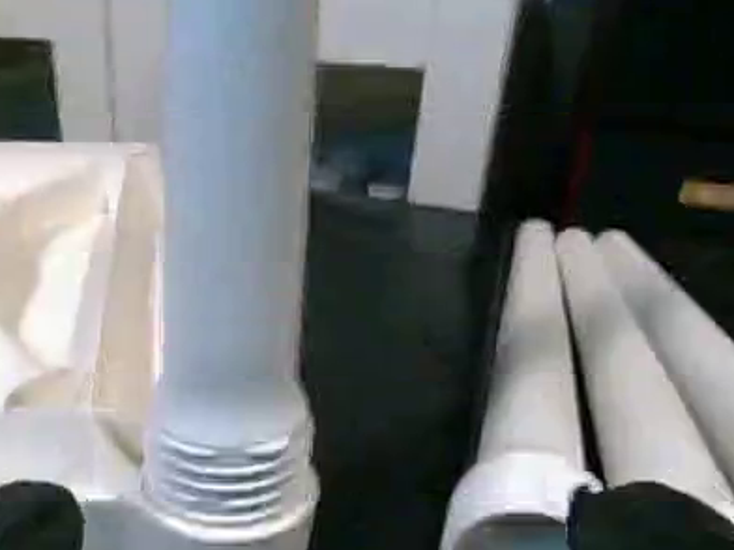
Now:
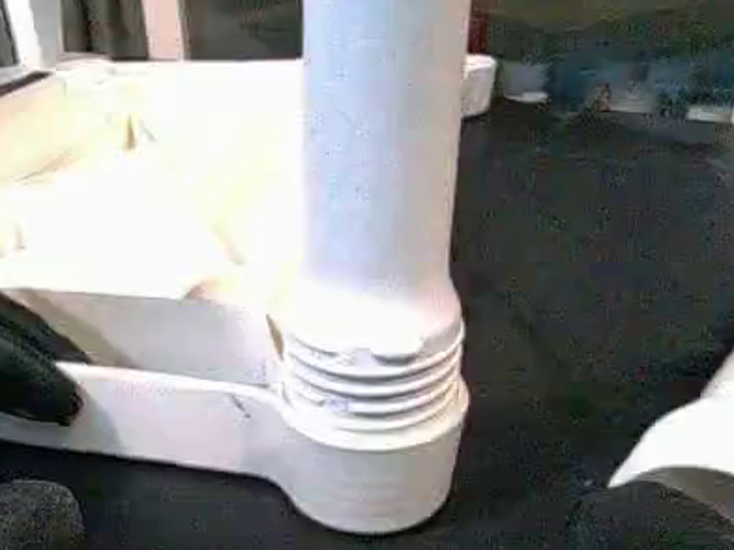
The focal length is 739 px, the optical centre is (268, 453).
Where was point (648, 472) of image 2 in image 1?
[476, 522]
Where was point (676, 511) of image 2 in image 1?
on the gripper
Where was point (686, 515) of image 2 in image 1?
on the gripper
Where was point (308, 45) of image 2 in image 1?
[176, 190]
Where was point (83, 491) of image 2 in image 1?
out of view
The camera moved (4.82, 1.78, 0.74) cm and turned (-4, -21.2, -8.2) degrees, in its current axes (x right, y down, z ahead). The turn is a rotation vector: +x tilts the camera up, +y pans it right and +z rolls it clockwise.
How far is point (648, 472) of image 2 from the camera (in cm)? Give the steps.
In image 1: (476, 522)
Lens distortion: small
With the camera's turn undone = (476, 522) rotated by (4, 21.2, 8.2) degrees = (808, 535)
Shift in x = 808 − 648 = 160 px
Pixels from centre = 808 − 268 = 540 px
Depth = (focal length × move right − pixels from centre × move ahead) / shift = (739 × 4.82 − 540 × 0.74) / 160 = (3561.98 − 399.6) / 160 = 3162.38 / 160 = 19.8 cm
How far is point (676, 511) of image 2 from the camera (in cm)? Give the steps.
In image 1: it moves with the camera, so can't triangulate
Estimated depth ≈ 8.2 cm
